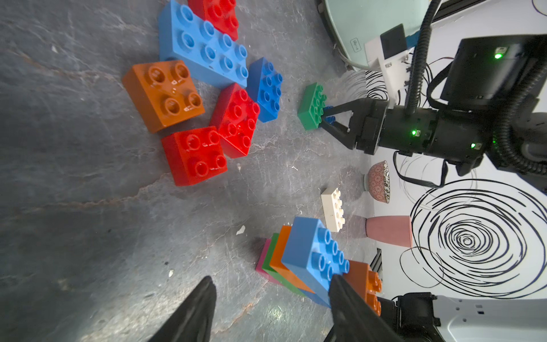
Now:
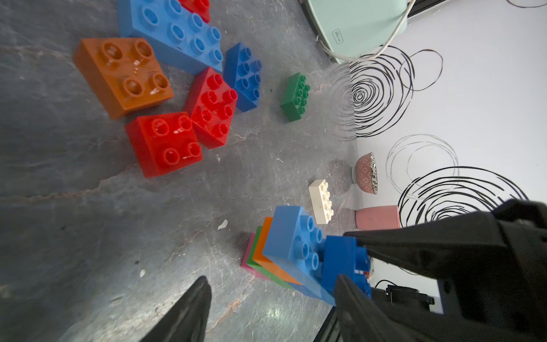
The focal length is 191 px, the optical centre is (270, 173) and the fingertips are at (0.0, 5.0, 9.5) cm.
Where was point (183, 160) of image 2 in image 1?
[211, 171]
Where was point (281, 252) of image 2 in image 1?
[299, 261]
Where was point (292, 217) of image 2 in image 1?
[311, 228]
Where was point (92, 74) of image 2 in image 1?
[137, 94]
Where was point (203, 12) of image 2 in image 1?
[232, 32]
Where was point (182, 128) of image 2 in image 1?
[211, 142]
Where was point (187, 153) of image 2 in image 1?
[214, 165]
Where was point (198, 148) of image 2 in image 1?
[224, 161]
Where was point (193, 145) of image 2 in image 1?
[220, 158]
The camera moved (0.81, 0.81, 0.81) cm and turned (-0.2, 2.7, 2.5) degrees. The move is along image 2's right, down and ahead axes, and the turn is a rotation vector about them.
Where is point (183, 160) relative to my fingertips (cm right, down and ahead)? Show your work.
Same point in image 1: (211, 171)
Lens distortion: small
Without the rotation = (211, 171) rotated by (0.2, -2.7, -2.5) degrees = (201, 173)
Parallax in x = 201 - 183 = 18 px
Pixels from centre = 201 - 270 = -69 px
Depth = (focal length * move right - pixels from centre * move ahead) / parallax = (191 * 0.81 - (-69) * 0.81) / 18 = (154.71 - (-55.89)) / 18 = 210.6 / 18 = 11.7 cm
Right of the camera = (x - centre x) * depth / focal length = (183 - 270) * 11.7 / 191 = -5.3 cm
Down from the camera = (y - centre y) * depth / focal length = (160 - 173) * 11.7 / 191 = -0.8 cm
From the fingertips = (right, down, depth) - fingertips = (-5.3, -0.8, 11.7) - (0.0, 5.0, 9.5) = (-5.3, -5.8, 2.2) cm
Between the fingers? no
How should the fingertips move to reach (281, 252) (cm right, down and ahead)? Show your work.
Same point in image 1: (299, 261)
Lens distortion: small
Without the rotation = (299, 261) rotated by (0.2, -2.7, -2.5) degrees = (294, 258)
Parallax in x = 294 - 281 = 13 px
Pixels from centre = 294 - 270 = 24 px
Depth = (focal length * move right - pixels from centre * move ahead) / parallax = (191 * 0.81 - 24 * 0.81) / 13 = (154.71 - 19.44) / 13 = 135.27 / 13 = 10.4 cm
Right of the camera ≈ 0.6 cm
Down from the camera ≈ 4.1 cm
From the fingertips = (right, down, depth) - fingertips = (0.6, 4.1, 10.4) - (0.0, 5.0, 9.5) = (0.6, -0.9, 0.9) cm
Between the fingers? maybe
